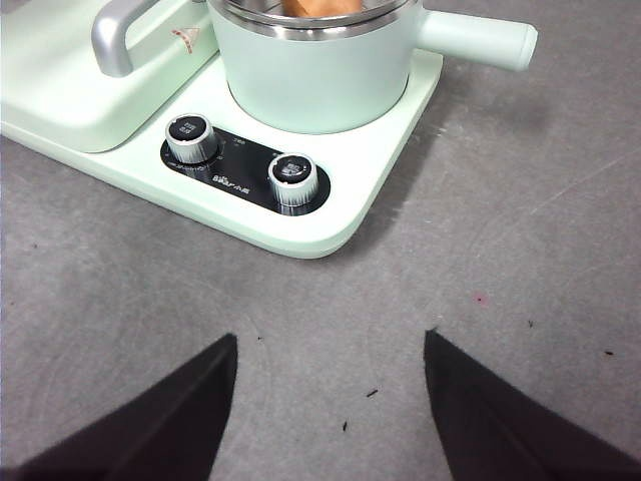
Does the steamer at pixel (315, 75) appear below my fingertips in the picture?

no

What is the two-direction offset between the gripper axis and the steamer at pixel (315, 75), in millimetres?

left: 9 millimetres, then up: 65 millimetres

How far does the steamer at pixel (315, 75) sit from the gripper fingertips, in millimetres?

229 millimetres

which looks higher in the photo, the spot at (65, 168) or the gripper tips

the spot at (65, 168)

